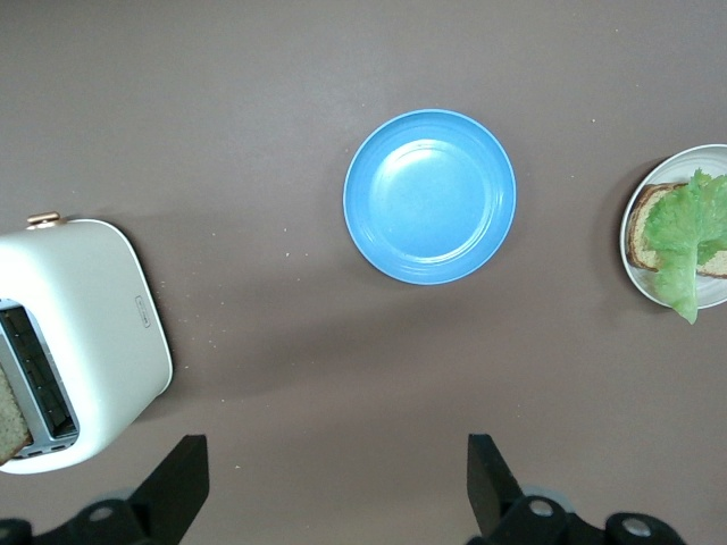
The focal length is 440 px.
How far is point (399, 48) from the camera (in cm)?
48.7
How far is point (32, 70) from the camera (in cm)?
48.2
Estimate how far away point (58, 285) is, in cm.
38.6
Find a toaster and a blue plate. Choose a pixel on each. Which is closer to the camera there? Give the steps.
Toaster: pixel (84, 351), depth ≈ 39.7 cm
Blue plate: pixel (429, 181), depth ≈ 51.2 cm
Compare the depths: 39.7 < 51.2
Closer to the camera: toaster
